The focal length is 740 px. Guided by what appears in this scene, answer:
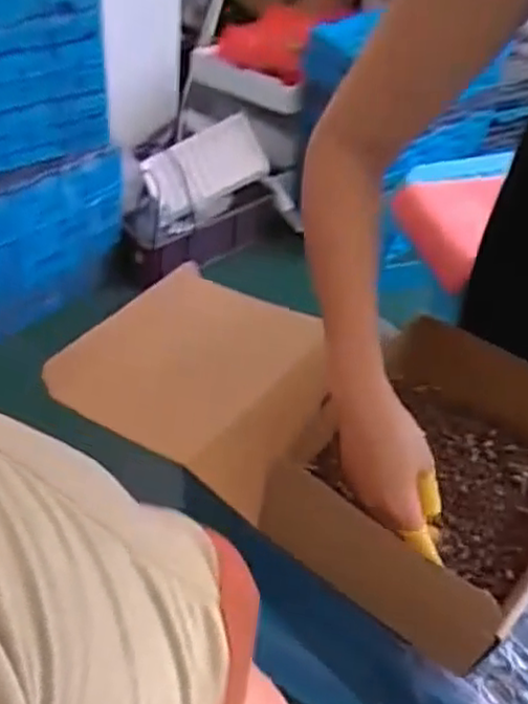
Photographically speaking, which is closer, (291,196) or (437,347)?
(437,347)

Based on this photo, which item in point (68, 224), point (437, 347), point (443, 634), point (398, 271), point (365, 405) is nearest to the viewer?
point (443, 634)

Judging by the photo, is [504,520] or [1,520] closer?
[1,520]

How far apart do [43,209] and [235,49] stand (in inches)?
37.04

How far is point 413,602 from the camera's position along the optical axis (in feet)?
1.743

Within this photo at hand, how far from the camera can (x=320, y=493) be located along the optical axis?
0.540 meters

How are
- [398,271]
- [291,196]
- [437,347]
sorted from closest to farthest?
[437,347]
[398,271]
[291,196]

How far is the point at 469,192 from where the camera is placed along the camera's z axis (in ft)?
4.175

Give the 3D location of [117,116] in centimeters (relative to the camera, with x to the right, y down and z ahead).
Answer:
(-54.9, -87.5, 280.7)

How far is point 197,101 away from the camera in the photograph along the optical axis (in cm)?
230.4

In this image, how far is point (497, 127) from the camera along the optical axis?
6.478ft

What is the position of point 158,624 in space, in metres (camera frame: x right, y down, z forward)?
(-0.036, 0.095, 0.249)

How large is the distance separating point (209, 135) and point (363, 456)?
1583 mm

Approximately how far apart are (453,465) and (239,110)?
1.659 meters

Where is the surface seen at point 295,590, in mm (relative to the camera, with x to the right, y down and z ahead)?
(28, 208, 635)

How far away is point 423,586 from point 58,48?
4.349 feet

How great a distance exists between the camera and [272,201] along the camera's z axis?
6.253 ft

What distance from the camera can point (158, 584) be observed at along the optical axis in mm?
259

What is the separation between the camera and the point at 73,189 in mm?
1639

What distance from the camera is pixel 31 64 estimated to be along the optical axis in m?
1.478

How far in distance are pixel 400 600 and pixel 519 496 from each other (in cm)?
17.7

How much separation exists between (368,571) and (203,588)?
29.8 cm

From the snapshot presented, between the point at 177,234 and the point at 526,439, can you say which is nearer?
the point at 526,439
